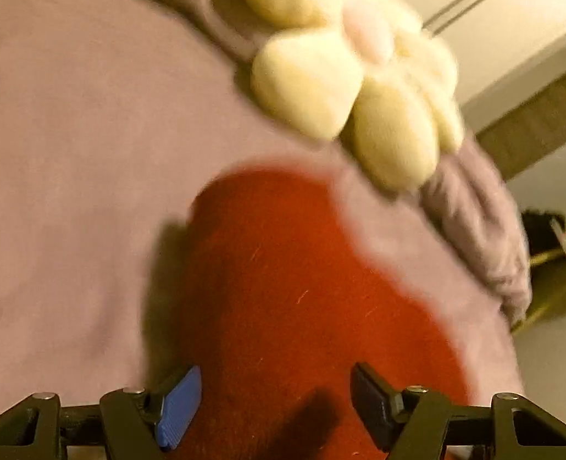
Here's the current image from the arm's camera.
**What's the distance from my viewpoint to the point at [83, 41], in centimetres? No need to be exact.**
around 34 centimetres

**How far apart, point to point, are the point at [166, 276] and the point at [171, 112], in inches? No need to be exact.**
around 7 inches

